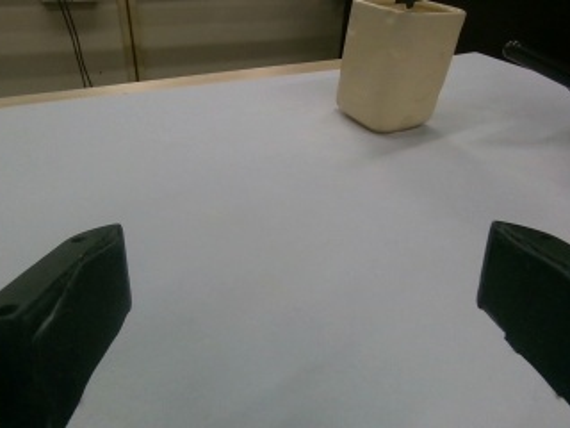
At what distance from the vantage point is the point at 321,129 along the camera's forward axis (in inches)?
15.00

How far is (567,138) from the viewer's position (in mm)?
422

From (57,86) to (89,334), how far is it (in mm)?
1484

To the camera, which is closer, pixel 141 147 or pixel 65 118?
pixel 141 147

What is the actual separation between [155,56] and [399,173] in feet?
4.481

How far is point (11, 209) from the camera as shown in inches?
9.54

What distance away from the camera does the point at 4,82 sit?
1179 millimetres

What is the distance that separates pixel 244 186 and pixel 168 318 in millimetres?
128

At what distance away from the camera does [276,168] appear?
0.316m

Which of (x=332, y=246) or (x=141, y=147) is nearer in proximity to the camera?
(x=332, y=246)

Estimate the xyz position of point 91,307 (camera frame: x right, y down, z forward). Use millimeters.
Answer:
(-38, 18, 73)

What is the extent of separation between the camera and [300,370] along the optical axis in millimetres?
175

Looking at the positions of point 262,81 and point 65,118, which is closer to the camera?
point 65,118

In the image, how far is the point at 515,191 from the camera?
0.322 metres

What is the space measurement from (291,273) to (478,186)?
19.3 centimetres

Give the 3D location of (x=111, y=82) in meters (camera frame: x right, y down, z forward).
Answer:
(-0.636, -0.479, 1.372)

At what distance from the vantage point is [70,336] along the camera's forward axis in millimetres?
66
